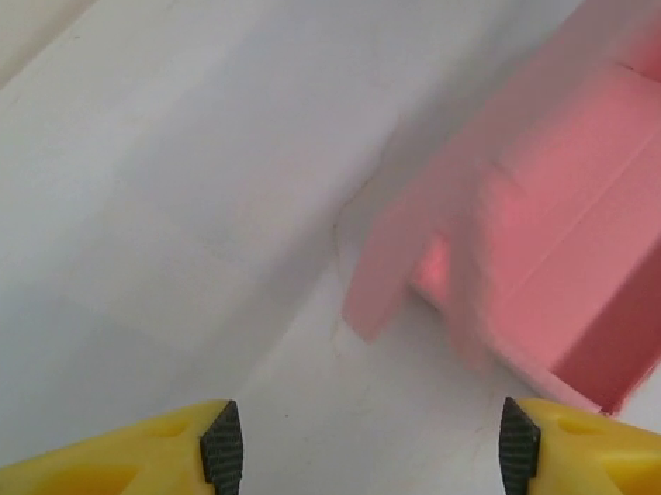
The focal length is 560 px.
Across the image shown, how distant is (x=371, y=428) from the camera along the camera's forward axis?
22.2 cm

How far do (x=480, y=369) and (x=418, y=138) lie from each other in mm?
117

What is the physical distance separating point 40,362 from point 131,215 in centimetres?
8.7

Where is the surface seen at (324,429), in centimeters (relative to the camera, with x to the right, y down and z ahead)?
(-0.2, 7.4, 22.8)

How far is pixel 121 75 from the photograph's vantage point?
369 millimetres

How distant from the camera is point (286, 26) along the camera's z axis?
33.7 cm

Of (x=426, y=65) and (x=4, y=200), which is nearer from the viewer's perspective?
(x=426, y=65)

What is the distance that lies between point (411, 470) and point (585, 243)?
0.114m

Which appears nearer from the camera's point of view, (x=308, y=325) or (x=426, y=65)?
(x=308, y=325)

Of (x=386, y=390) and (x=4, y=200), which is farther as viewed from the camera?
(x=4, y=200)

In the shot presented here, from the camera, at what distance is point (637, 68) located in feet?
0.797

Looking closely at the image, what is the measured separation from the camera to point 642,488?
0.071m

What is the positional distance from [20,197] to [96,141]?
0.058 m

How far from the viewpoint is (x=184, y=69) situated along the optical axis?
35.1 centimetres

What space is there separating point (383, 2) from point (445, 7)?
3.9 centimetres

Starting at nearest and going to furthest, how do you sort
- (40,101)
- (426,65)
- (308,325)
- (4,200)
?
(308,325) < (426,65) < (4,200) < (40,101)

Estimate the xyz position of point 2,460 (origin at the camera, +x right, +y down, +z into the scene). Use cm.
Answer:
(-15.5, 10.1, 27.4)

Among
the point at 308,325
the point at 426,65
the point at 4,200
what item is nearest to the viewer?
the point at 308,325

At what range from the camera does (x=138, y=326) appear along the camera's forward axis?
0.918ft

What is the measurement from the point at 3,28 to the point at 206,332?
0.288 metres

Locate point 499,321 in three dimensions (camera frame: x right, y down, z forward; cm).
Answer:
(6.8, 2.9, 21.9)

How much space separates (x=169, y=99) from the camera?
0.344 m

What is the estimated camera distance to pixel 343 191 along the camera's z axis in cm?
27.2
